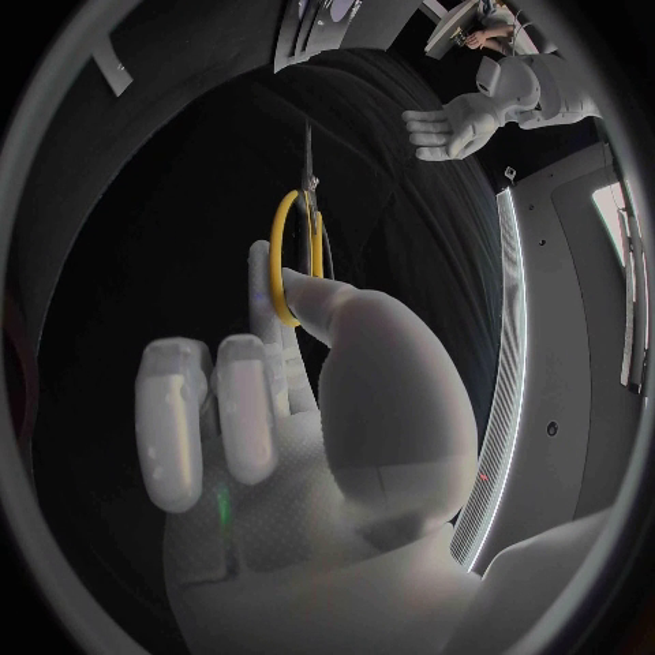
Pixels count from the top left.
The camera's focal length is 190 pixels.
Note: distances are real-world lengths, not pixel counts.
Prompt: How far would I have to move to get from the spot at pixel (234, 182) to the spot at pixel (240, 153) in a straight line?
Response: Approx. 3.5 inches.

Prompt: If you measured straight from the spot at pixel (169, 276) to the spot at pixel (359, 202) with a ruler, what would you get?
Response: Approx. 22.8 inches.

Prompt: Check which of the spot at pixel (359, 202) and the spot at pixel (169, 276) is farther from the camera.
Response: The spot at pixel (359, 202).

Prompt: Camera-to-spot at pixel (240, 153) range?
Response: Approx. 16.2 inches.

Prompt: Tell me how far into the scene the spot at pixel (415, 180) sits, measured from the camera.
Response: Approx. 27.0 inches.

Prompt: Does the gap between the lens and the spot at pixel (336, 206) exceed 10 inches?
Response: Yes.

Prompt: In this picture, how far from the camera is the spot at pixel (234, 153)?
Response: Approx. 15.9 inches.

